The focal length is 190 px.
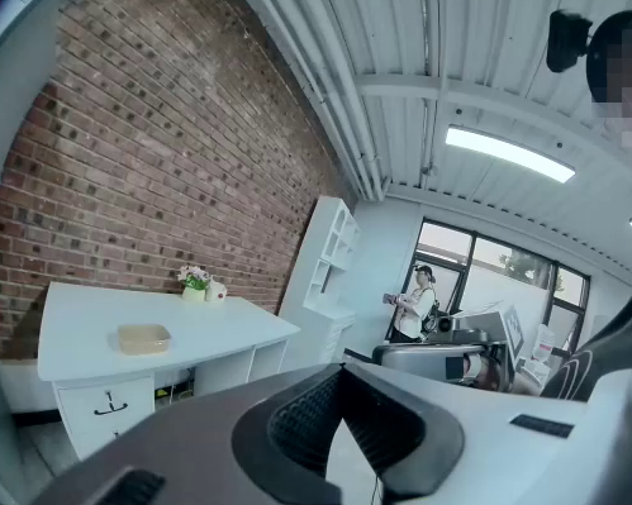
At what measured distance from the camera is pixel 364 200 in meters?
3.219

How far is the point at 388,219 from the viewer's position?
300.9 centimetres

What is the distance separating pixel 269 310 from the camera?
1.905 metres

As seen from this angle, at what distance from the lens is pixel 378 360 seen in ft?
0.417

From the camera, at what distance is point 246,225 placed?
4.638 feet

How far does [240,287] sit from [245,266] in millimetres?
179

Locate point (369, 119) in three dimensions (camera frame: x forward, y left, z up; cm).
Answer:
(185.9, -54.2, 149.2)

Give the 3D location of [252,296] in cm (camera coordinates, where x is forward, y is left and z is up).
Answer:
(164.7, 56.5, -38.4)

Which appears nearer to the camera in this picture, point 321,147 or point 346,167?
point 321,147

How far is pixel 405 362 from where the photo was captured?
11.9 centimetres

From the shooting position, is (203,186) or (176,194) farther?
(203,186)

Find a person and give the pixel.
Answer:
[418, 305]

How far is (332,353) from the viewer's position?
76.15 inches

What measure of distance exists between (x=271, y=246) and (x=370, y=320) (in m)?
1.934

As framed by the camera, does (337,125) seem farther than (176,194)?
Yes

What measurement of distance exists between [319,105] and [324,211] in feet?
3.430

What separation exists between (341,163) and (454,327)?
260.4cm

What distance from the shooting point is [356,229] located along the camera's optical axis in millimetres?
2636
